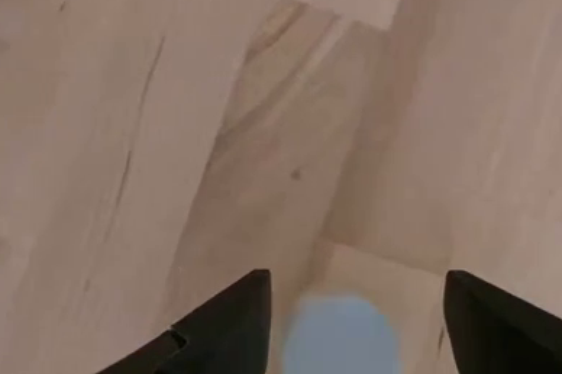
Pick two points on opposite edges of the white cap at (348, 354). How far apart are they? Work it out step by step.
Physical size ≈ 3.8 cm
Opposite edges: (283, 354), (401, 354)
Apparent size = 401 - 283 = 118 px
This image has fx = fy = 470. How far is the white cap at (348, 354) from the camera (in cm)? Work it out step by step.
Depth = focal length × physical size / apparent size = 470 × 3.8 / 118 = 15.1 cm
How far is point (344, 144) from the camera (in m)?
0.156
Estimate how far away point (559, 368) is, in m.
0.065
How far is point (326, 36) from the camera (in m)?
0.158
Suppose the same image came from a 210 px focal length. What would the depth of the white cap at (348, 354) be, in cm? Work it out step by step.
Depth = focal length × physical size / apparent size = 210 × 3.8 / 118 = 6.8 cm
